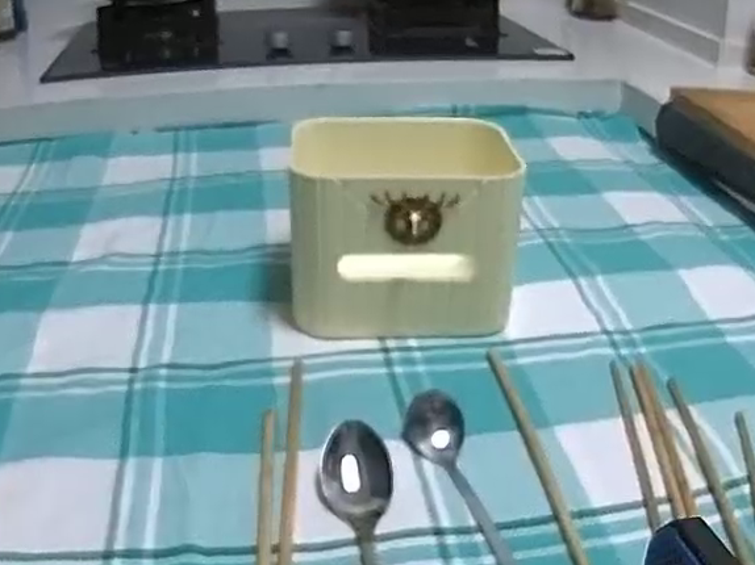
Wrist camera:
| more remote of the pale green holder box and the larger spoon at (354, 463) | The pale green holder box. |
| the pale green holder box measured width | 15.4 cm. |
